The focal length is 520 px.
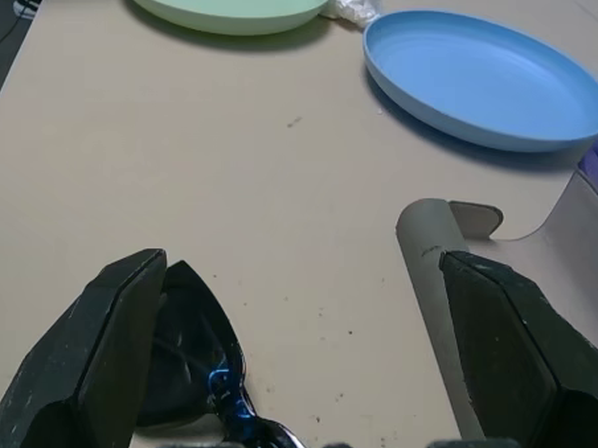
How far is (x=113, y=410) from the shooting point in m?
0.09

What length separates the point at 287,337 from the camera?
0.22 metres

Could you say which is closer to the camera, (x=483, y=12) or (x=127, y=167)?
(x=127, y=167)

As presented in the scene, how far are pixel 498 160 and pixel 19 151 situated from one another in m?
0.29

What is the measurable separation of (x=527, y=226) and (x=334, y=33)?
233 millimetres

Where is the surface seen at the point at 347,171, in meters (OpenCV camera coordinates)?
(0.028, -0.031, 0.310)

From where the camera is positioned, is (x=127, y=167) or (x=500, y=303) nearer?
(x=500, y=303)

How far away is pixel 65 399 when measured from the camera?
7.3cm

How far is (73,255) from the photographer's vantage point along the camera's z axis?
0.727 feet

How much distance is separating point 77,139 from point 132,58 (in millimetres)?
97

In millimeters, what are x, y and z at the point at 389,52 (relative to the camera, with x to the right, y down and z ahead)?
(71, -137, 420)

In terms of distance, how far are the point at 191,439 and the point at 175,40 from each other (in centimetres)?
29.5

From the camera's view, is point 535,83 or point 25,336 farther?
point 535,83

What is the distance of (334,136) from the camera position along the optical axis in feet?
1.09

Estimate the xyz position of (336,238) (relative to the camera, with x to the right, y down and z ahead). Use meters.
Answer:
(0.019, 0.007, 0.269)

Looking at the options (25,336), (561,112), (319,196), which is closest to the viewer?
(25,336)

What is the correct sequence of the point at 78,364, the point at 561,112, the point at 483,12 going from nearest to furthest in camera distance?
1. the point at 78,364
2. the point at 561,112
3. the point at 483,12

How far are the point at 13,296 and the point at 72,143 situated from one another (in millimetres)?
103

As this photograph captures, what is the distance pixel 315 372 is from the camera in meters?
0.21

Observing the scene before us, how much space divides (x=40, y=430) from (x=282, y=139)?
26.2cm

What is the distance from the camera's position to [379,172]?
316mm

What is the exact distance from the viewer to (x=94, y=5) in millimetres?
387

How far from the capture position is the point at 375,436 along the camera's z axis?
0.651 ft
